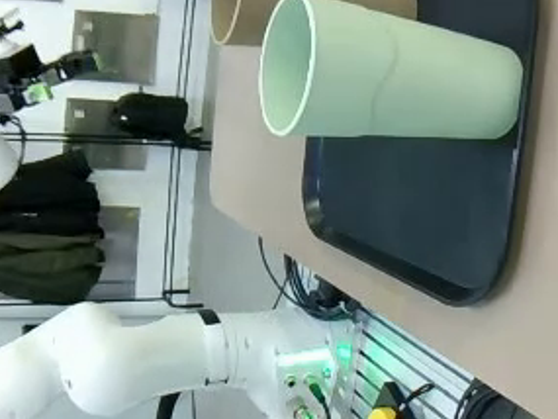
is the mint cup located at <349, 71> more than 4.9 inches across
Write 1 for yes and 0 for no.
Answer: 0
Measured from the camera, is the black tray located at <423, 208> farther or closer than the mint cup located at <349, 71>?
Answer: Farther.
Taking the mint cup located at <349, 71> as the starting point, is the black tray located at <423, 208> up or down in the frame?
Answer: Down.
